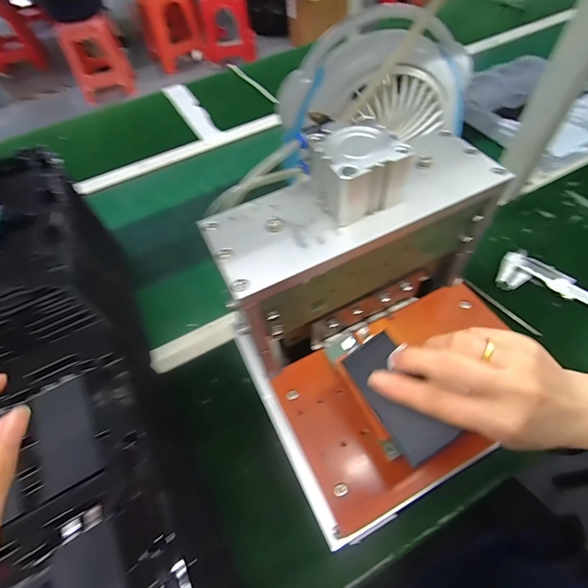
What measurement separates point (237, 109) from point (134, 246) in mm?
524

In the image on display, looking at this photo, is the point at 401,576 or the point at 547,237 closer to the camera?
the point at 401,576

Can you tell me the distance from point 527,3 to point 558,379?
135.2cm

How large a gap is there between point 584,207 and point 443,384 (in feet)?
1.813

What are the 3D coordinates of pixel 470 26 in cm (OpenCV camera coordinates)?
(54.3, -82.7, 105.3)

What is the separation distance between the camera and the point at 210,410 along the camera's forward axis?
418mm

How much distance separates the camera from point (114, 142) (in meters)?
0.864

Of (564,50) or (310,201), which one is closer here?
(310,201)

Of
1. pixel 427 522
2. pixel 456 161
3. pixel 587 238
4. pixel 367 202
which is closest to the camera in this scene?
pixel 367 202

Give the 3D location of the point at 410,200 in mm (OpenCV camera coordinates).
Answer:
(86, -69, 252)

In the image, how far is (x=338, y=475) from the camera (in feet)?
0.900

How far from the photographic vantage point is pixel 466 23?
1.059 metres

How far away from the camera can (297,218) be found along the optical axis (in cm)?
24.8

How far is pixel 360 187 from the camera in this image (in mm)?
221

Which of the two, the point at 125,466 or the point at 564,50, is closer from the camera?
the point at 125,466

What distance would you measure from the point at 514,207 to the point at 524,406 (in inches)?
18.65

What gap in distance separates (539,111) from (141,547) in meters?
0.659

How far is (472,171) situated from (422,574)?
0.449m

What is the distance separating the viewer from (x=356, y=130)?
0.762 ft

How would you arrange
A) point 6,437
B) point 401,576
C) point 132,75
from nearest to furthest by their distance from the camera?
point 6,437
point 401,576
point 132,75

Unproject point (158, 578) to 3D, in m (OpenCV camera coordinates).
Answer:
(-0.085, 0.179, 0.215)

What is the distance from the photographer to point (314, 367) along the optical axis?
32.4 cm

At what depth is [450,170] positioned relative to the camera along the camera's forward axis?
0.877ft
